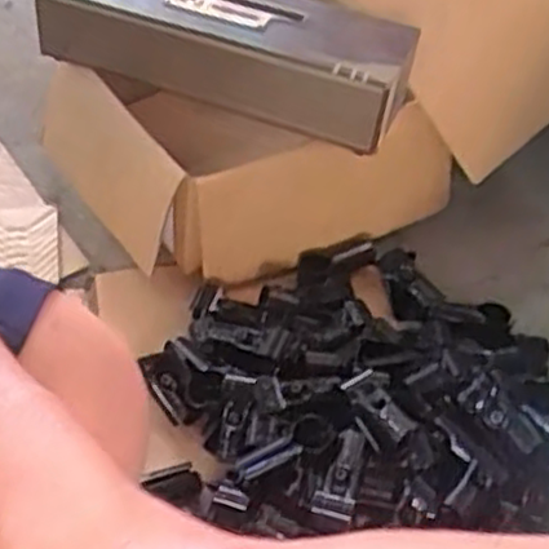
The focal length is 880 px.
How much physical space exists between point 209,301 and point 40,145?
0.33 meters

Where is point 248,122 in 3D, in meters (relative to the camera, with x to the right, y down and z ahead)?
(-0.029, -0.162, 0.952)

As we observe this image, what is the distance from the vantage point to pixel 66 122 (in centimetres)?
104.1

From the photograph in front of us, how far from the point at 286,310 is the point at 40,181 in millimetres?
358

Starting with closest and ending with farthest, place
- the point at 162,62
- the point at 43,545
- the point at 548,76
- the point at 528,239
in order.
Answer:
the point at 43,545, the point at 162,62, the point at 528,239, the point at 548,76

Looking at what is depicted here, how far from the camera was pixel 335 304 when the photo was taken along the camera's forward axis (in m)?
0.91

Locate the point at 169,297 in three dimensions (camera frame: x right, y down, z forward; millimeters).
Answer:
(-109, 24, 916)

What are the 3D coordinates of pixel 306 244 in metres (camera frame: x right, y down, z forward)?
(0.033, -0.032, 0.972)

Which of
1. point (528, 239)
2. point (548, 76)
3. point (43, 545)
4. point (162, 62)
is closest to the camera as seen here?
point (43, 545)

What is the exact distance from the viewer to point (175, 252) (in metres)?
0.95

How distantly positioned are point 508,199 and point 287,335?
0.32 meters

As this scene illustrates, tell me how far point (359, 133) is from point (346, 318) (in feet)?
0.60

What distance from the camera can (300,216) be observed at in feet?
3.12

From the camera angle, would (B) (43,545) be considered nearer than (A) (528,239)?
Yes

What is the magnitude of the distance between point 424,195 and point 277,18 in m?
0.25

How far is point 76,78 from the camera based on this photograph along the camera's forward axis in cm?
104.8

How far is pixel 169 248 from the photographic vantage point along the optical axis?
95.3 cm

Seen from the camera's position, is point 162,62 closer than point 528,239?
Yes

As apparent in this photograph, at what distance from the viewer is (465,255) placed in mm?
1023

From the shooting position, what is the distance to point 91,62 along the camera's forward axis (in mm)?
974

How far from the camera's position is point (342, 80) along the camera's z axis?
871mm

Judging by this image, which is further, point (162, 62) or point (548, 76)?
point (548, 76)

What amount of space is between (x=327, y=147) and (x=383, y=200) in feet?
0.31
